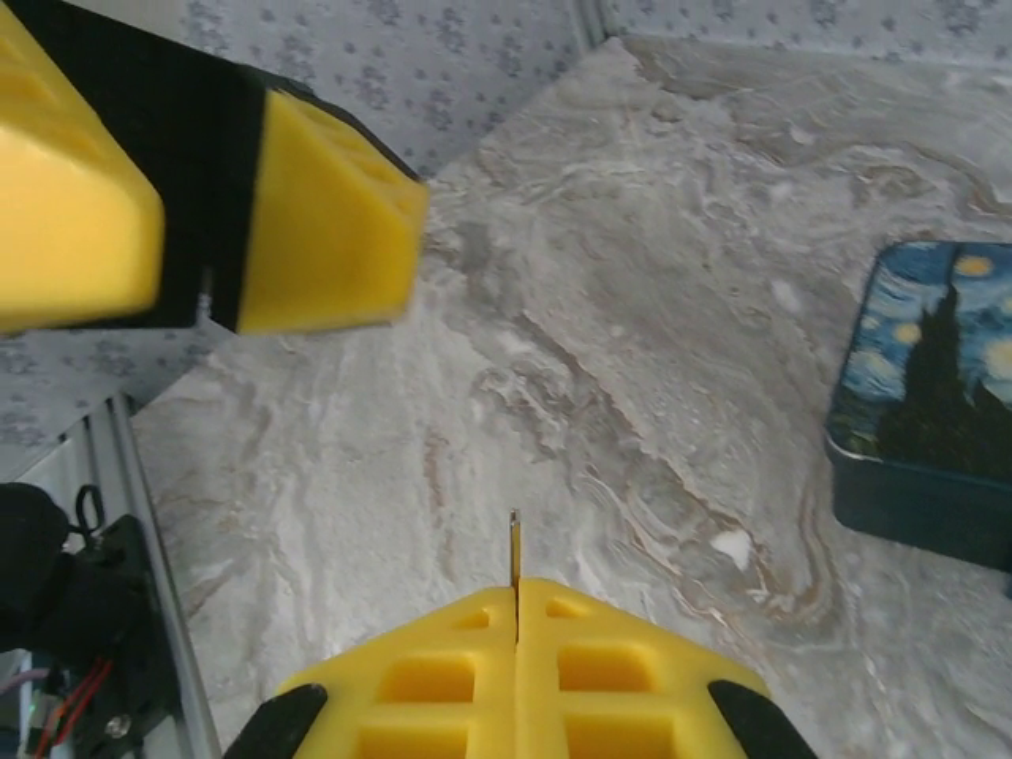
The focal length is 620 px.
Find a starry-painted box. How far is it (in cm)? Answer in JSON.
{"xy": [919, 426], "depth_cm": 24.6}
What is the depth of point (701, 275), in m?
0.45
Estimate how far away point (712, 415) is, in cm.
37.2
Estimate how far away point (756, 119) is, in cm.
53.7
